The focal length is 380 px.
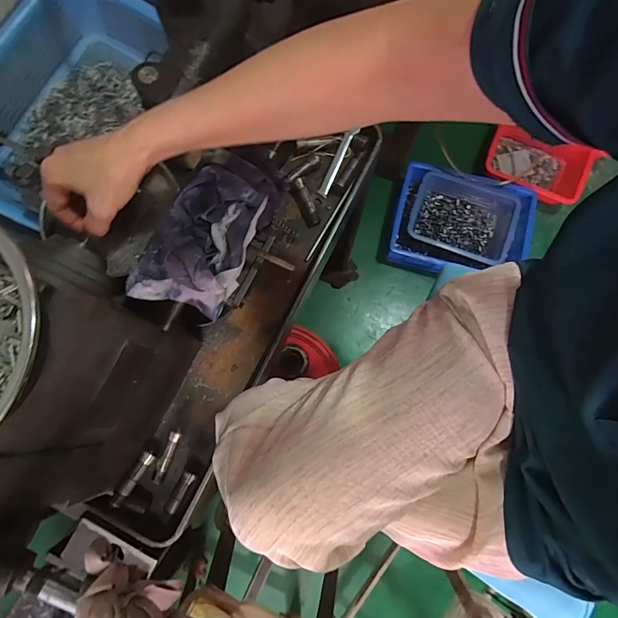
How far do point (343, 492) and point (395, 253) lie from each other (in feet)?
3.244

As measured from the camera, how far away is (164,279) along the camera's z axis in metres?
0.363

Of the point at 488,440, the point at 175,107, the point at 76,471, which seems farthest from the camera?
the point at 76,471

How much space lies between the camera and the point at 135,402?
0.464m

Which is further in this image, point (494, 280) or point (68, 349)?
point (494, 280)

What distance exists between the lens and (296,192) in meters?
0.600

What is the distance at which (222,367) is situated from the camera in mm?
566

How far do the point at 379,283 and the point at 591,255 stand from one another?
1046 mm

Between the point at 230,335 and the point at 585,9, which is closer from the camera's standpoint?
the point at 585,9

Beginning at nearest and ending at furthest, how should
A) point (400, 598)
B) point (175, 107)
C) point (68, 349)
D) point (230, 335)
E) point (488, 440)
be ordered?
point (175, 107) < point (68, 349) < point (488, 440) < point (230, 335) < point (400, 598)

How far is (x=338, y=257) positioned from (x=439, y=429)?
915mm

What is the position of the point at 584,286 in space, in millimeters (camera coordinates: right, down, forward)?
(174, -14, 242)

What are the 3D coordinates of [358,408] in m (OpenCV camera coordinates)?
(0.044, 0.088, 0.341)

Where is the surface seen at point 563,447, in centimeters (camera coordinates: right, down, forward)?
(19.4, 10.6, 29.4)

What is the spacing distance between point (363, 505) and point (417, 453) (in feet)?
0.209

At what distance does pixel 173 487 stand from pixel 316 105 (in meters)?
0.502

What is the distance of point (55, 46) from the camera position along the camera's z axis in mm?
569

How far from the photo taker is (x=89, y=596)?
299mm

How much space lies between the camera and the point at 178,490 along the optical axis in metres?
0.519

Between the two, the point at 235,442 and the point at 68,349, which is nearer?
the point at 68,349

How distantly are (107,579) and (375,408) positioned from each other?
10.09 inches

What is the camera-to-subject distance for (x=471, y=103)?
9.96 inches

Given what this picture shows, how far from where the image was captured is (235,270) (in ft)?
1.119
